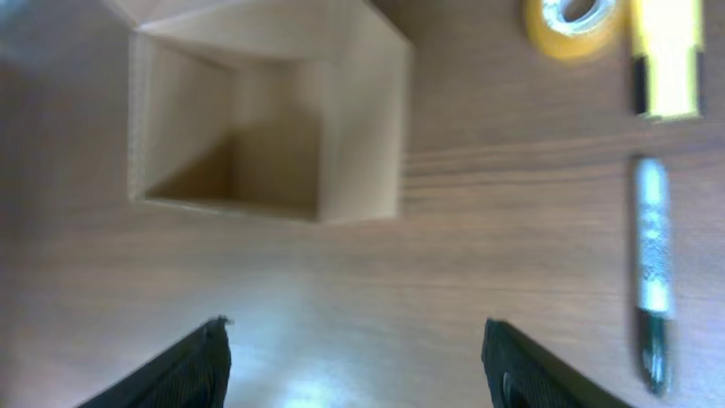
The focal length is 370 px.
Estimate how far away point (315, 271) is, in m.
0.334
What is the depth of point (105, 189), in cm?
50.3
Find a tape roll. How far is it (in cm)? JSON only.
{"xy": [568, 40], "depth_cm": 21.9}
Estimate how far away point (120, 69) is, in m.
0.478
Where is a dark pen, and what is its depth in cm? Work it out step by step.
Location: (655, 311)
Endpoints: (638, 277), (671, 276)
Size in the image = sqrt((671 - 638)^2 + (277 - 276)^2) = 33 px
True size: about 1.9 cm
Distance from the camera = focal length * true size / size in the image = 370 * 1.9 / 33 = 21.3 cm
